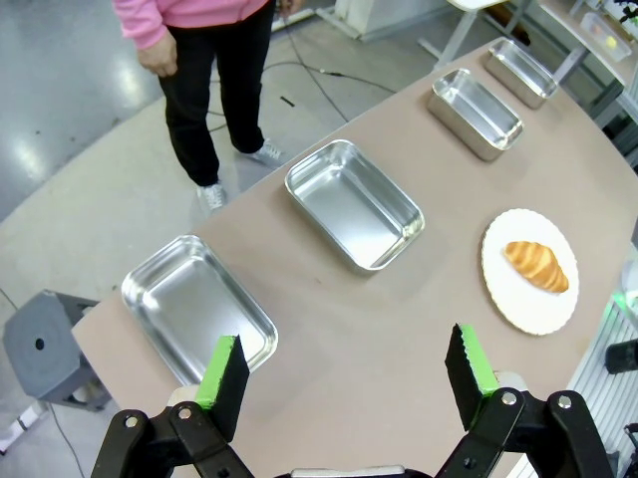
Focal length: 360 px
What's the distance from my viewpoint to the spot at [262, 172] (metres)?

Roughly 1.579 meters.

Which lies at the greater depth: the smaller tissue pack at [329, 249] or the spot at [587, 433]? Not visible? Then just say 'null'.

null

Any table in view?

Yes.

